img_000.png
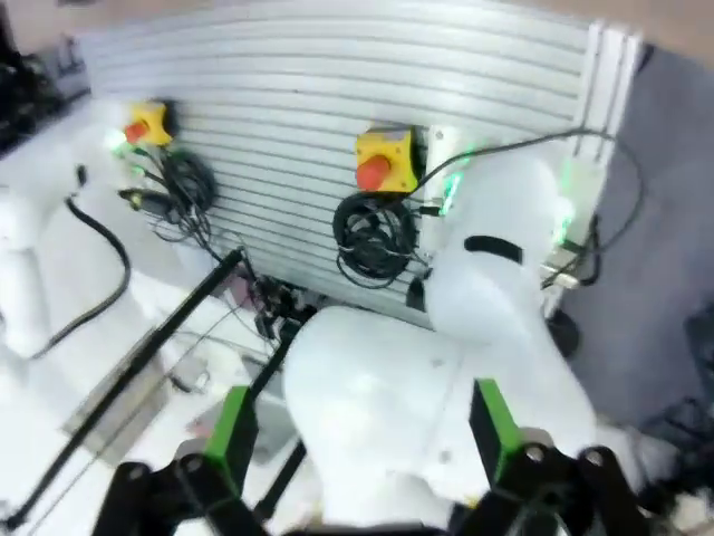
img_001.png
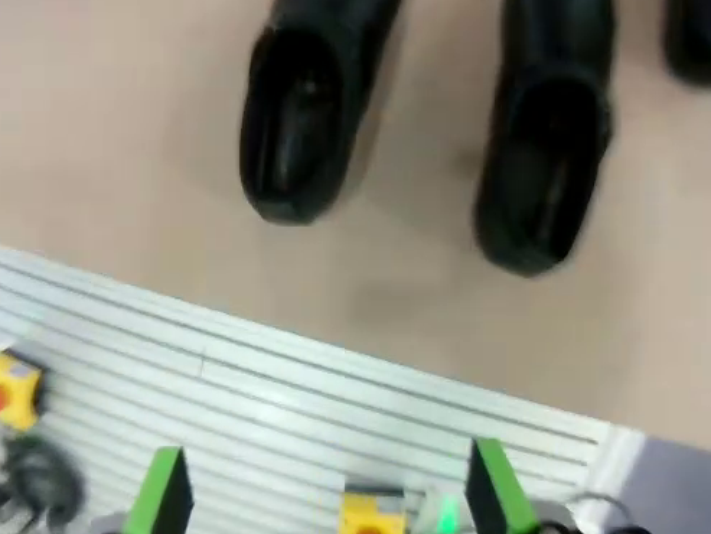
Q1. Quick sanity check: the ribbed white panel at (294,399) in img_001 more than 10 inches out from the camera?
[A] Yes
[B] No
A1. [A] Yes

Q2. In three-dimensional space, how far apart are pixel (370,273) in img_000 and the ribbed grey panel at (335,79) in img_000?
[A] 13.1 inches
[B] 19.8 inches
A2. [A] 13.1 inches

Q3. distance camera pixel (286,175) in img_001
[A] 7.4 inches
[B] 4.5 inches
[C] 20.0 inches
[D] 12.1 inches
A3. [D] 12.1 inches

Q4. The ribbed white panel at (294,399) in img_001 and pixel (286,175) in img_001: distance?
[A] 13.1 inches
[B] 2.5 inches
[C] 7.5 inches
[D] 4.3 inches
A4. [A] 13.1 inches

